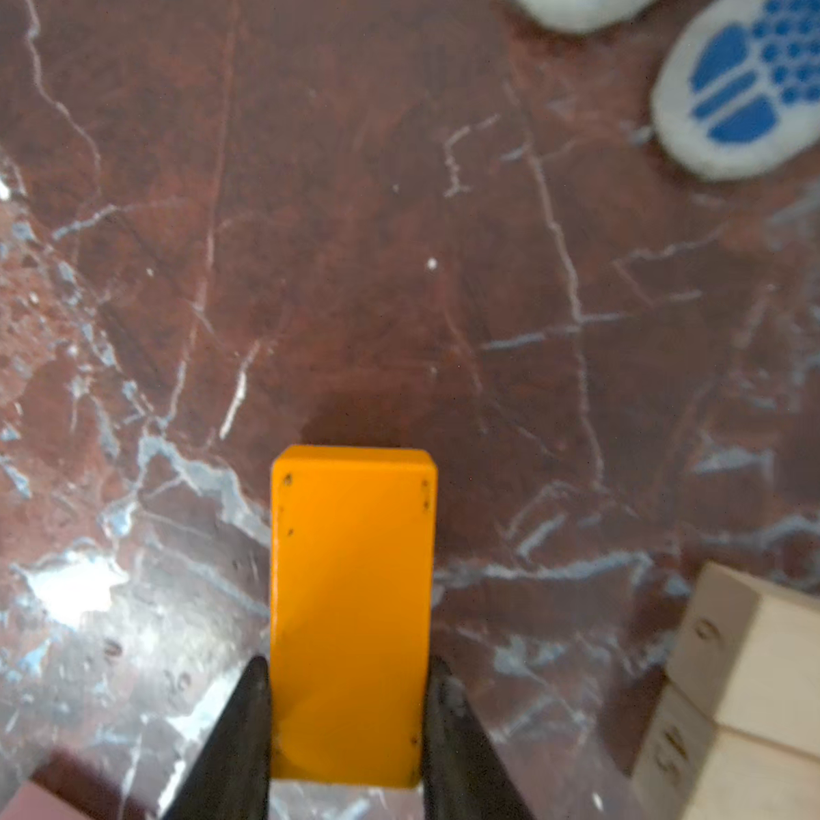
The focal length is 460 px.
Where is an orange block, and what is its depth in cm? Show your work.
Position in the image: (350, 497)
Endpoints: (270, 613), (429, 619)
Apparent size = √((429 - 270)² + (619 - 613)²) = 159 px
Physical size ≈ 2.8 cm
Distance from the camera = focal length · physical size / apparent size = 460 · 2.8 / 159 = 8.1 cm
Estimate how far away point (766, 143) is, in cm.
8.5
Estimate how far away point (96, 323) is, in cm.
9.6
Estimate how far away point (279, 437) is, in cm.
9.7
